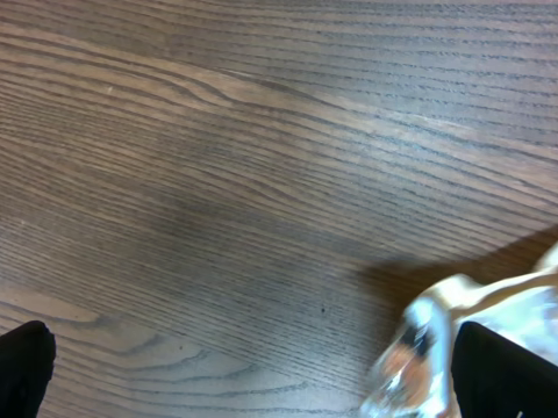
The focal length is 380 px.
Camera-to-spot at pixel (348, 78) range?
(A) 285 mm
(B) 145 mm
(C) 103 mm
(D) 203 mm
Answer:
D
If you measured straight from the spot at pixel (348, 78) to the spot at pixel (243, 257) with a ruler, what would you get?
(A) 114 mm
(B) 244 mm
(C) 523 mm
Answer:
A
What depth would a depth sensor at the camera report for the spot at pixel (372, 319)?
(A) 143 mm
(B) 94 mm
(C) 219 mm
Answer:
C
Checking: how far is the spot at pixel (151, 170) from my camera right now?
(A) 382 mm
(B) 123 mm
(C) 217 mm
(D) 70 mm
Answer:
C
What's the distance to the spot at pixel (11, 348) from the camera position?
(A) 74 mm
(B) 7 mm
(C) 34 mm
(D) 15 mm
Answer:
A
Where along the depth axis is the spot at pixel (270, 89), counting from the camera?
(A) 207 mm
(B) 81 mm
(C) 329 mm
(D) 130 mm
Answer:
A
